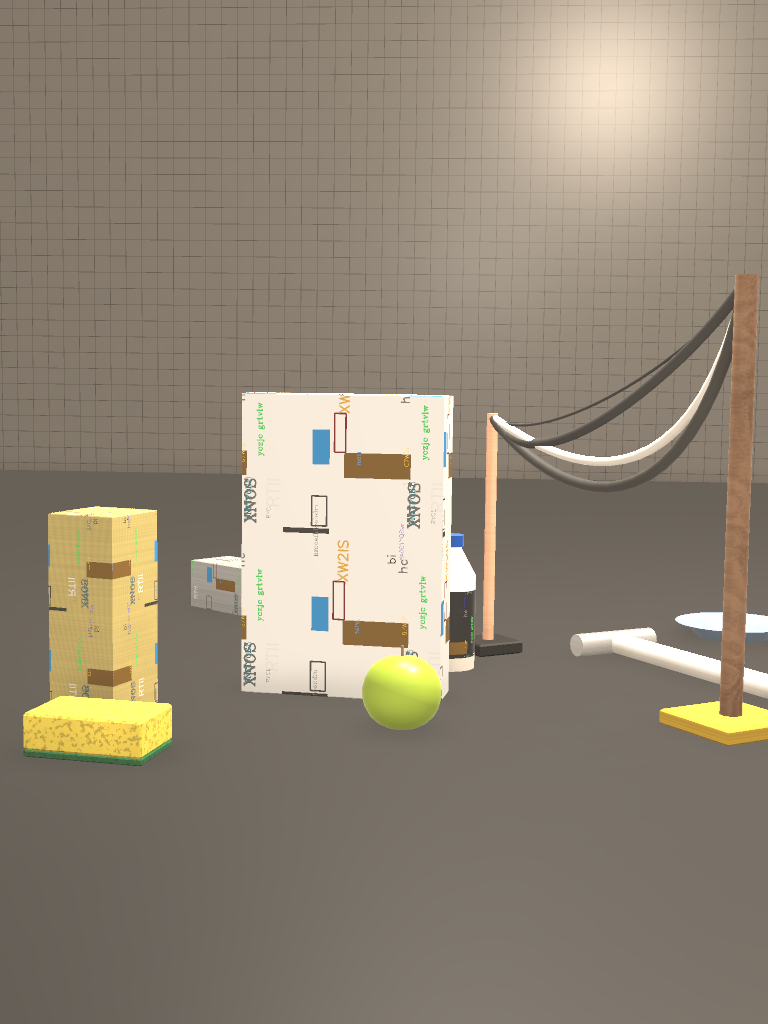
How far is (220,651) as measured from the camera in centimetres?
170.9

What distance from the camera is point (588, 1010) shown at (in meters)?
0.759

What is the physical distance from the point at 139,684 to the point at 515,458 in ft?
10.707

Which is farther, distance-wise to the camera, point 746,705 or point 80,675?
point 746,705

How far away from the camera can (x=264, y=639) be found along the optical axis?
4.876 ft

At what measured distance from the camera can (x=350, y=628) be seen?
1.466m

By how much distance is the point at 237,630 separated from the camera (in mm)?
1847

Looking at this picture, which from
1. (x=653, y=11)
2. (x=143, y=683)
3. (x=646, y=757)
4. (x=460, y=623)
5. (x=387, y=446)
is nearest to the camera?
(x=646, y=757)

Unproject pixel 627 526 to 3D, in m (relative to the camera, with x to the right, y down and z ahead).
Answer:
(0.542, 0.032, 3.157)

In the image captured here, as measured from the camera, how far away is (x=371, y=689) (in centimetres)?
132.6

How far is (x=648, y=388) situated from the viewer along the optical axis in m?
1.444

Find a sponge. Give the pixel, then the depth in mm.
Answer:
(98, 730), 1218 mm

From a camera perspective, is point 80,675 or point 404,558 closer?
point 80,675

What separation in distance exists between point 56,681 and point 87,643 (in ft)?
0.171

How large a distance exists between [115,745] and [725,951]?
0.576 m

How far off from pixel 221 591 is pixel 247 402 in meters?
0.566

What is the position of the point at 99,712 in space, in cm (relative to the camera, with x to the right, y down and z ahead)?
(-24.9, 17.5, 124.1)

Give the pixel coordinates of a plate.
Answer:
[715,623]

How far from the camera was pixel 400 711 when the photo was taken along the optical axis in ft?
4.313
